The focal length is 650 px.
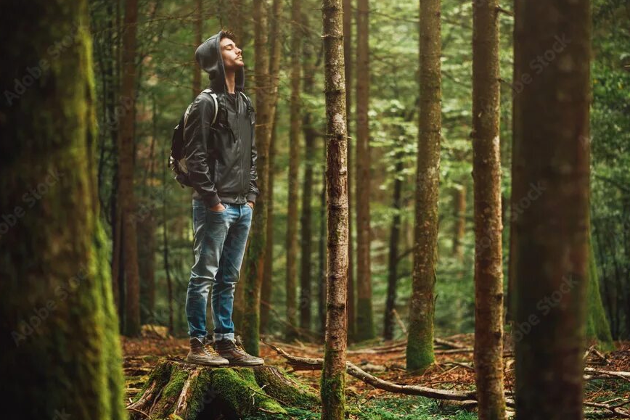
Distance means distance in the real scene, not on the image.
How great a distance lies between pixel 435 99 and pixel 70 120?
647cm

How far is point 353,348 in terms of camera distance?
1349 cm

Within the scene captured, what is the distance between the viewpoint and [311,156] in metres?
20.3

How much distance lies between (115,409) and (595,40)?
13.2 meters

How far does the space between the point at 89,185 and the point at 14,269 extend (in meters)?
0.56

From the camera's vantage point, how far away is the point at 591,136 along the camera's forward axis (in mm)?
14432

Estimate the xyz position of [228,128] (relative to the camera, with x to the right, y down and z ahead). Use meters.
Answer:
(-0.87, -0.83, 6.62)

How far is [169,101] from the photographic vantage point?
1726cm

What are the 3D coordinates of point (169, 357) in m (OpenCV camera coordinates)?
(-1.57, 1.59, 7.02)

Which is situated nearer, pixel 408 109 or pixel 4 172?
pixel 4 172

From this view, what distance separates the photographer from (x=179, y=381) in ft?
21.0

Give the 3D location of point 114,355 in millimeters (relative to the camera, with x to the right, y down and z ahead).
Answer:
(-1093, 795, 3545)

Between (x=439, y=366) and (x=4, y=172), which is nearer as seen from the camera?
(x=4, y=172)

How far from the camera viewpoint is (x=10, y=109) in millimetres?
3113

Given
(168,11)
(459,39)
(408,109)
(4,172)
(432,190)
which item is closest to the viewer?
(4,172)

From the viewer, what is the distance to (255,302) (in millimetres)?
9136

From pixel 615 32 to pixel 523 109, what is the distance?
11912 millimetres

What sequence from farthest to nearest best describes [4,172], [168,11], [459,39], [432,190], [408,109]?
[408,109], [459,39], [168,11], [432,190], [4,172]

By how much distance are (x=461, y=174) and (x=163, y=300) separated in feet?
42.8

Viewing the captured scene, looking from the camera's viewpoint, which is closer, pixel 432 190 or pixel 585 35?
pixel 585 35

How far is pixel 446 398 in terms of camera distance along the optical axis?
6.16 meters

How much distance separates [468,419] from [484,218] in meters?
2.74

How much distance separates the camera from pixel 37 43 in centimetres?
313
